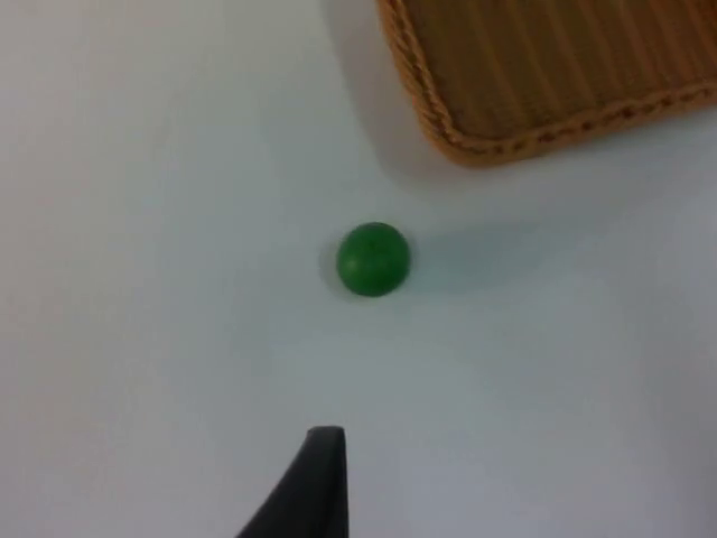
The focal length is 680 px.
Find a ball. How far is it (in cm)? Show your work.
Pixel: (374, 258)
Edges: (336, 260), (410, 260)
Apparent size = 410 - 336 = 74 px
True size: about 4.2 cm
Depth = focal length * true size / apparent size = 680 * 4.2 / 74 = 38.6 cm
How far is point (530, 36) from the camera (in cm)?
47.0
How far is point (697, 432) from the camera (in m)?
0.40
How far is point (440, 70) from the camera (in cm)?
45.6
